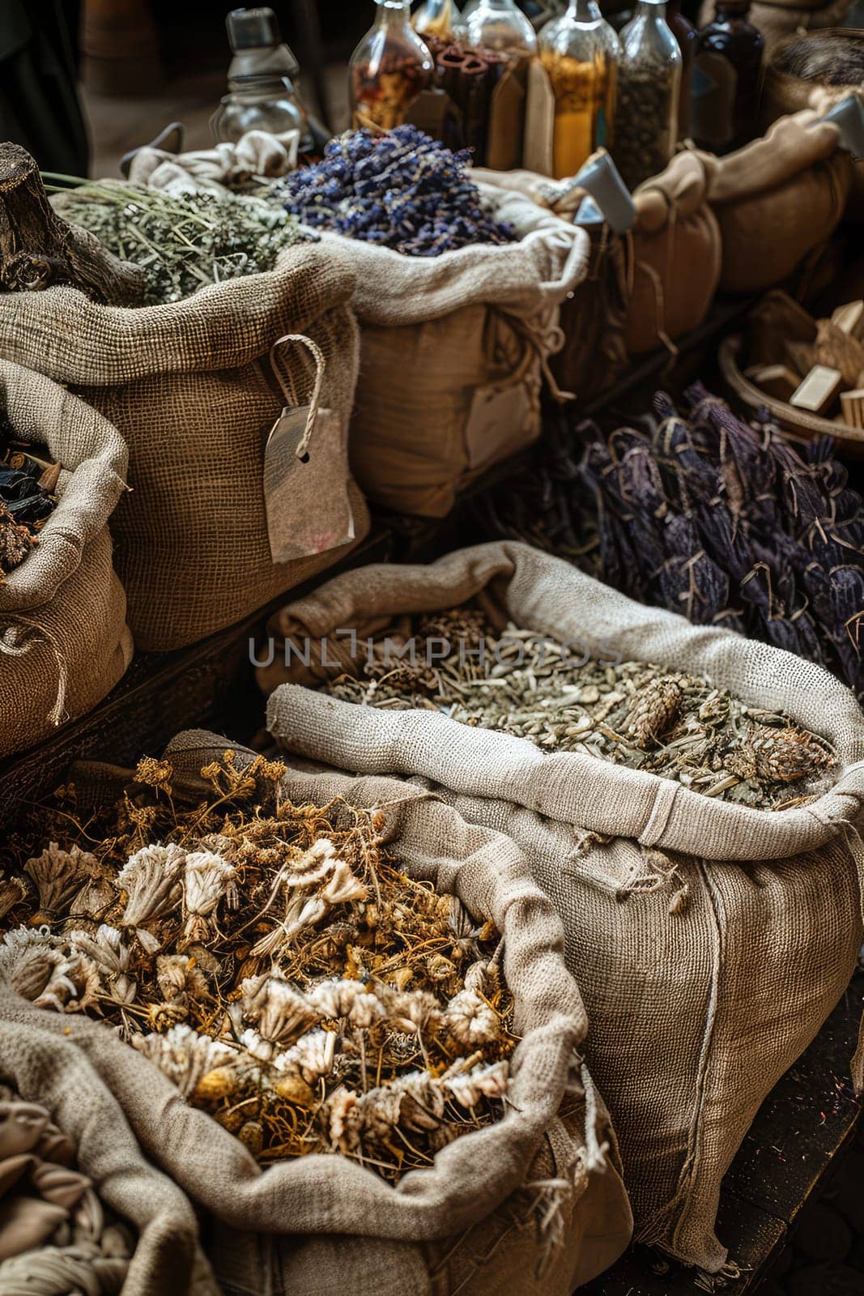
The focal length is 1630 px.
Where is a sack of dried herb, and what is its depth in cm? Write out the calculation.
Pixel: (456, 351)
Edges: (386, 505), (524, 198)
Size in the image = √((524 − 386)² + (505 − 198)²) = 337 px
True size ≈ 26.2 cm
Depth = focal length × true size ÷ size in the image = 1630 × 26.2 ÷ 337 = 126.7 cm
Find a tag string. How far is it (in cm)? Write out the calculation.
Pixel: (291, 382)
Edges: (293, 334), (302, 457)
Size in the image = √((302 − 293)² + (457 − 334)²) = 123 px
True size ≈ 8.6 cm
Depth = focal length × true size ÷ size in the image = 1630 × 8.6 ÷ 123 = 114.0 cm
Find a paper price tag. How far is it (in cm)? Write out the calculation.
Pixel: (307, 485)
Edges: (306, 556), (307, 406)
Size in the image = √((307 − 306)² + (556 − 406)²) = 150 px
True size ≈ 10.7 cm
Depth = focal length × true size ÷ size in the image = 1630 × 10.7 ÷ 150 = 116.3 cm
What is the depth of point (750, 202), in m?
1.671
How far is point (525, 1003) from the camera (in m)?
0.925
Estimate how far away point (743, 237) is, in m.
1.687
